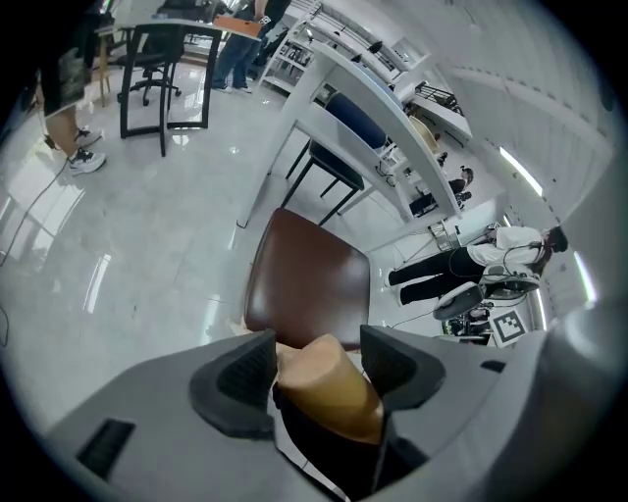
(1) Work out how far the spot at (302, 315) is from the blue-seated chair at pixel (353, 123).
Solution: 102.8 cm
(2) If I'm looking through this camera, how far away is the blue-seated chair at pixel (353, 123)?
Solution: 69.6 cm
(3) Could you estimate how far the spot at (302, 315) is from the camera?
Solution: 31.2 cm
